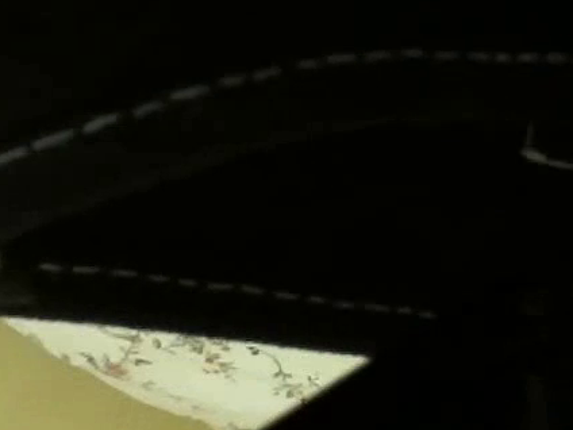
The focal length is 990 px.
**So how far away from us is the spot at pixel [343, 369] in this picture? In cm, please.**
Approximately 79.4cm.

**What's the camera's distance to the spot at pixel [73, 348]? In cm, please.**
It's about 88.6cm away.

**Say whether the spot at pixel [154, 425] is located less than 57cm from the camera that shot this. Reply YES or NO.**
NO

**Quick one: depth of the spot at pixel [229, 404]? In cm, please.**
Estimated at 89.3cm.

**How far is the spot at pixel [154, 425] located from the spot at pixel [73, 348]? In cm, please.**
Looks like 17.3cm.

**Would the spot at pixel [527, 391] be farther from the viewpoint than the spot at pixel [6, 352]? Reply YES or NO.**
NO

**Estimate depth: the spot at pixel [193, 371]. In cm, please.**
Looks like 86.4cm.

